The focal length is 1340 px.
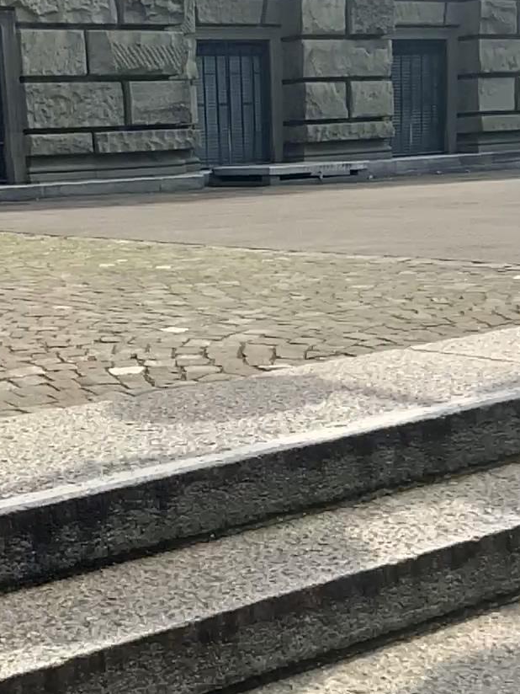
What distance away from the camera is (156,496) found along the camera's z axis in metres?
2.39

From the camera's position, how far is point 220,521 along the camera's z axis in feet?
8.04

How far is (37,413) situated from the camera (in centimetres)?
295

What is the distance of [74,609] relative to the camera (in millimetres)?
2116

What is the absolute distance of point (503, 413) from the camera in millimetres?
3002

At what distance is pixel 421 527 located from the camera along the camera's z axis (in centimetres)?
251

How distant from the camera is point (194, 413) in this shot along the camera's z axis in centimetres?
288

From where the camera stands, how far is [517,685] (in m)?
2.19
